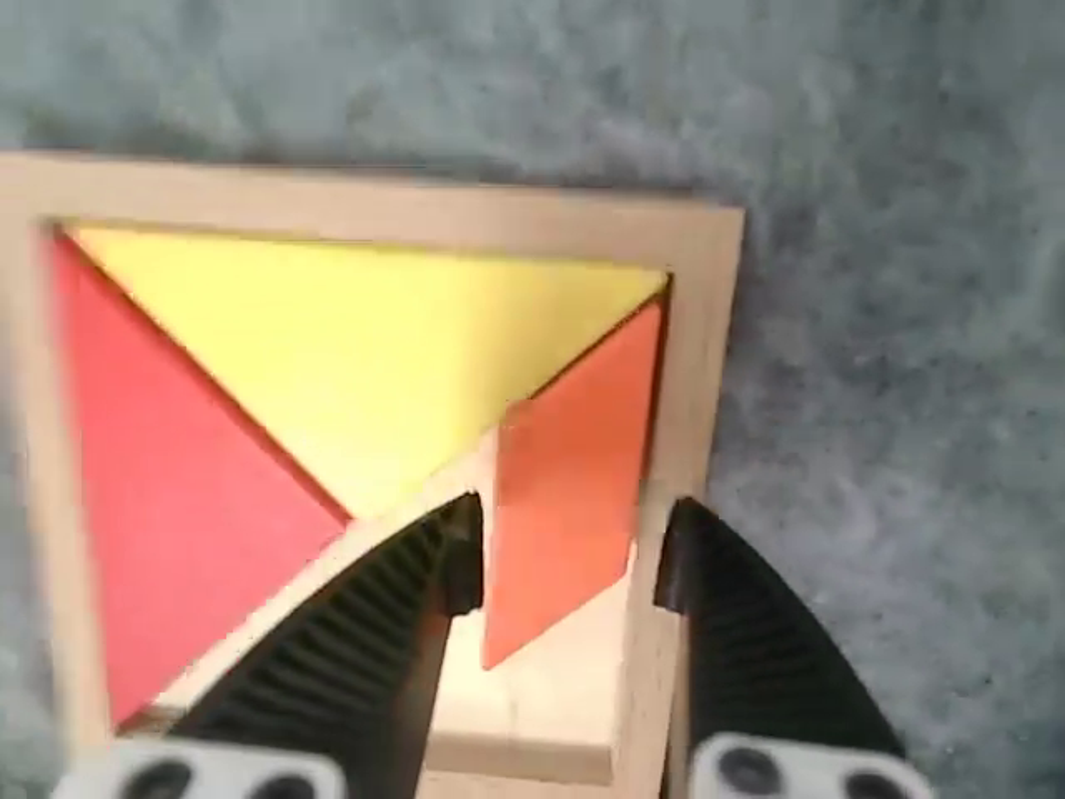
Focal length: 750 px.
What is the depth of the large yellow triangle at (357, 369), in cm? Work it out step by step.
Physical size: about 4.8 cm
Endpoints: (347, 509), (366, 245)
Size in the image = sqrt((366 - 347)^2 + (509 - 245)^2) = 265 px
Depth = focal length * physical size / size in the image = 750 * 4.8 / 265 = 13.6 cm
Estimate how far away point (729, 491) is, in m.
0.142
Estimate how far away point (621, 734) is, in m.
0.151
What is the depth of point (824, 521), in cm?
14.3
